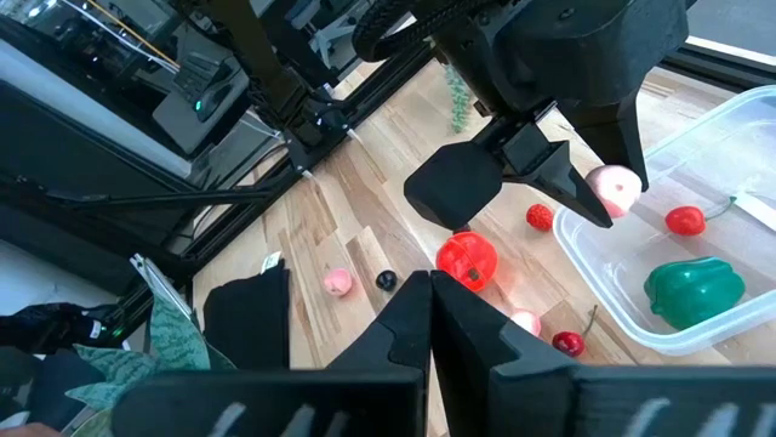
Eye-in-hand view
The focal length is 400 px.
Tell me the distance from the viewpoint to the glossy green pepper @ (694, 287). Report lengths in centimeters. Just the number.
26.1

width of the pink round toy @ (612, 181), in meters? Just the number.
0.027

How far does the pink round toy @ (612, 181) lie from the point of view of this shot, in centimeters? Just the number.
23.3

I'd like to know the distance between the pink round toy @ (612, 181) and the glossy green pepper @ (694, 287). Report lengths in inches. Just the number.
4.0

